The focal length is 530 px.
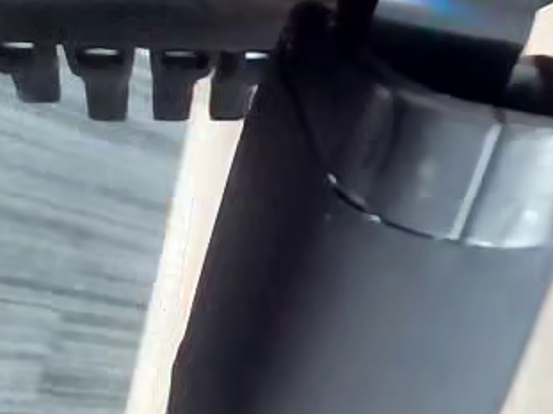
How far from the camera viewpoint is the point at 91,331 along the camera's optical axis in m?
0.637

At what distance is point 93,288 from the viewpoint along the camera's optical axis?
64.1 centimetres

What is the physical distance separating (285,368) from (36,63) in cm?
8.4

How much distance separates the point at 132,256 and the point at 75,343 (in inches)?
5.10

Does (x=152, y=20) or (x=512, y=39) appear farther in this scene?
(x=152, y=20)

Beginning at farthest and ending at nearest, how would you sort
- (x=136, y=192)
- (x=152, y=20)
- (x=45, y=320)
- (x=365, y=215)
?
1. (x=136, y=192)
2. (x=45, y=320)
3. (x=152, y=20)
4. (x=365, y=215)

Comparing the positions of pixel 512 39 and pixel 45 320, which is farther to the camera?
pixel 45 320

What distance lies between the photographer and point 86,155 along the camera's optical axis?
2.107ft

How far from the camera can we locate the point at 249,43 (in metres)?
0.087

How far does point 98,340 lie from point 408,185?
26.28 inches

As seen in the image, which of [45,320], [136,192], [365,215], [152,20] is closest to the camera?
[365,215]

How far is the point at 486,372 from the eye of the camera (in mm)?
52

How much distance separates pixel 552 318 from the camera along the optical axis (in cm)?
37.7

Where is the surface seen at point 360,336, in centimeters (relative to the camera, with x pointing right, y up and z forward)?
(0.7, -1.1, 4.8)

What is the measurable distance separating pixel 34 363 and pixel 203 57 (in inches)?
23.41

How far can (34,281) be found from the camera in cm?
59.3

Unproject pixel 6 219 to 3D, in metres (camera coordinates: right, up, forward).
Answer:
(-0.314, -0.015, 0.574)

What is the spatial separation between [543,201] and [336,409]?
0.082 ft

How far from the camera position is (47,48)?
0.098m

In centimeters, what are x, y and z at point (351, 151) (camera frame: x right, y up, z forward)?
(0.6, 0.4, 4.3)

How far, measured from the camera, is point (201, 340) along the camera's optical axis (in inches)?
2.33

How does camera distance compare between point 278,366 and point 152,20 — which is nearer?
point 278,366
